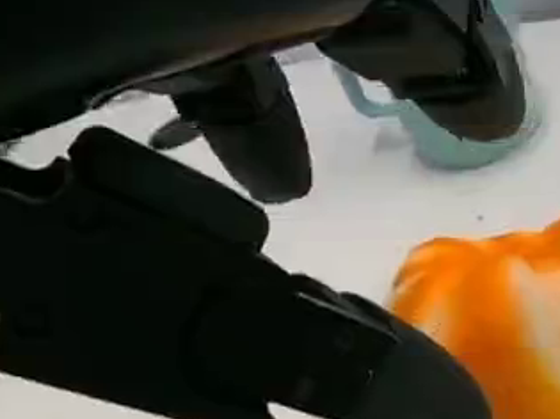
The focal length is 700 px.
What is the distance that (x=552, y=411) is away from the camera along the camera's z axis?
0.690 ft

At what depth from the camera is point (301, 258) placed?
0.366 metres

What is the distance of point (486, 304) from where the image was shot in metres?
0.213

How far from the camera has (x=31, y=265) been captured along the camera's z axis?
86mm

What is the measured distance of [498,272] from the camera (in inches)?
8.50

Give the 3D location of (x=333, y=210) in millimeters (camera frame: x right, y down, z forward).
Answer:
(30, 0, 388)

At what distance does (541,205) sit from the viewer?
0.317 m

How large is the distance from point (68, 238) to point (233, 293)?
0.022 m

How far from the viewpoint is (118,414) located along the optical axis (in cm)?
33.1

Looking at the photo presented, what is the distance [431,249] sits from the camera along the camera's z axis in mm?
248

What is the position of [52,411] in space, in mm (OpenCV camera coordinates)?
(-106, 96, 353)

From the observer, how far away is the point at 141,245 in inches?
3.57

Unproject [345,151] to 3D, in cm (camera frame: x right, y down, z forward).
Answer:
(4.1, -3.6, 43.2)
